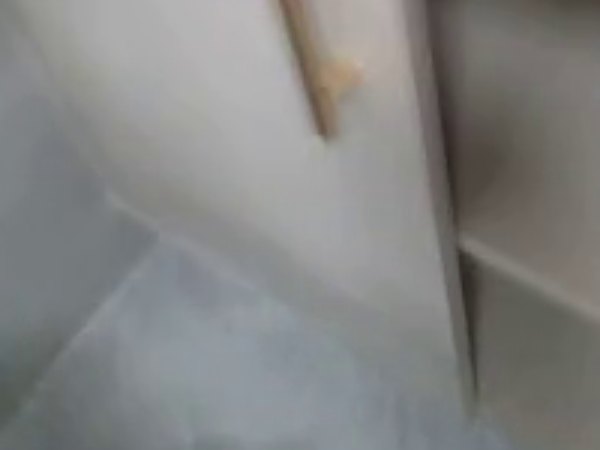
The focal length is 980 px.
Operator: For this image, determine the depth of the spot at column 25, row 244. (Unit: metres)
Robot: I'd estimate 0.949 metres.
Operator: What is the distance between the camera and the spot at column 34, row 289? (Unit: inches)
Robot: Depth: 38.7 inches.
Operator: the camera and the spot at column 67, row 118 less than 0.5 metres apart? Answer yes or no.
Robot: No.
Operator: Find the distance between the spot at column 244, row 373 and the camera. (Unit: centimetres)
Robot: Roughly 105.0 centimetres.
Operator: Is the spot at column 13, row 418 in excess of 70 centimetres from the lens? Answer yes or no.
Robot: Yes.
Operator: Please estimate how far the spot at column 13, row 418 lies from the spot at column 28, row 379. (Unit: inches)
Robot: Around 2.2 inches.
